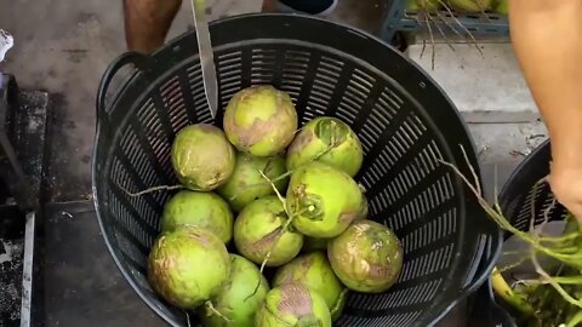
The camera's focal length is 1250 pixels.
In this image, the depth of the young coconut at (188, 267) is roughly 2.12 m.
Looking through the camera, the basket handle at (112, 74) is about 2.15 m away.
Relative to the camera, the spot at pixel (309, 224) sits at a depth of 2.19 m.
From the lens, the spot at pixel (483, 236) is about 2.17 m away.
